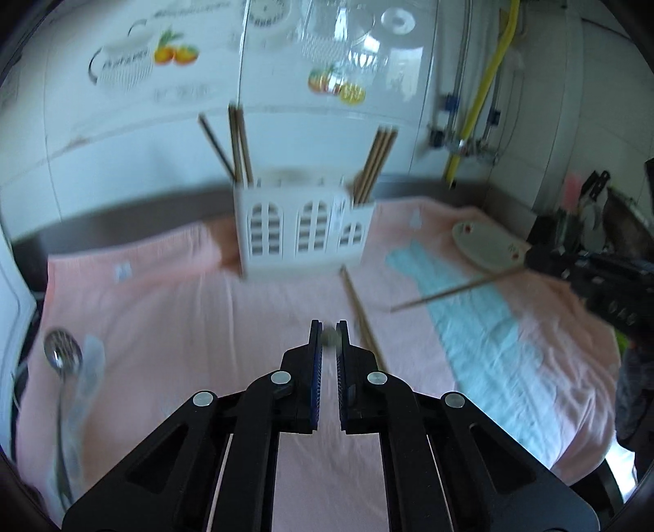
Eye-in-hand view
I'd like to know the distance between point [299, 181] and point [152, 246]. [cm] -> Taking depth into account, point [299, 181] and point [152, 246] are 24.1 centimetres apart.
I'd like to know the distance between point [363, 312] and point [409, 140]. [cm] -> Taking depth into account, point [363, 312] and point [409, 140] are 33.8 centimetres apart.
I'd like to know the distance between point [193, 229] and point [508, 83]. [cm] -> Taking depth into account, point [193, 229] and point [508, 83] are 80.5 centimetres apart.
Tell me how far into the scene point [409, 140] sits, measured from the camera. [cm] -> The range from the camera to point [409, 140] is 42.7 centimetres.
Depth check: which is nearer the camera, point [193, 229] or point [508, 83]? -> Between point [193, 229] and point [508, 83], the one that comes first in depth is point [193, 229].
